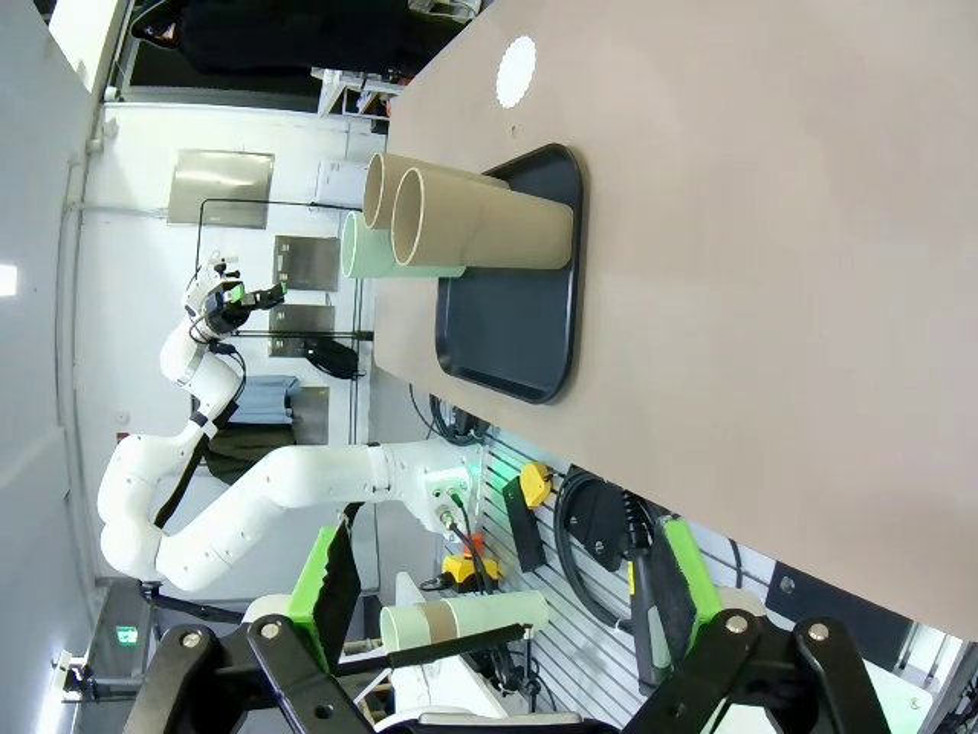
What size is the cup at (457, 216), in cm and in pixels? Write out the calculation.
Actual span: about 16.7 cm
Endpoints: (393, 215), (572, 220)
Span in the image = sqrt((572 - 393)^2 + (220 - 215)^2) = 179 px
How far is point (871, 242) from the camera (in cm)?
25.1
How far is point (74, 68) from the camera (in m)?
2.698
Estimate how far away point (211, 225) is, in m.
3.746
